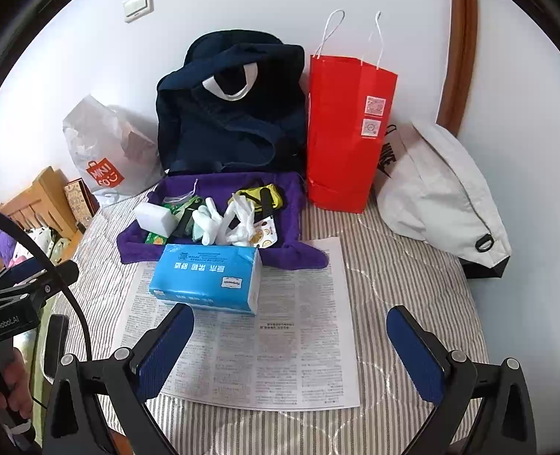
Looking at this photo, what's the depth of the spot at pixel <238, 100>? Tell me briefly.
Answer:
The spot at pixel <238, 100> sits about 0.413m away.
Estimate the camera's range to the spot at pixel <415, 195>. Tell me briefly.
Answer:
About 0.323m from the camera.
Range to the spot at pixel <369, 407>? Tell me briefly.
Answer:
Somewhere near 0.202m.
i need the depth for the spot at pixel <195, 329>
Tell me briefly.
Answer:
That's 0.293m.
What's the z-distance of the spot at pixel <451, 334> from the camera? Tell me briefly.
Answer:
Around 0.248m.
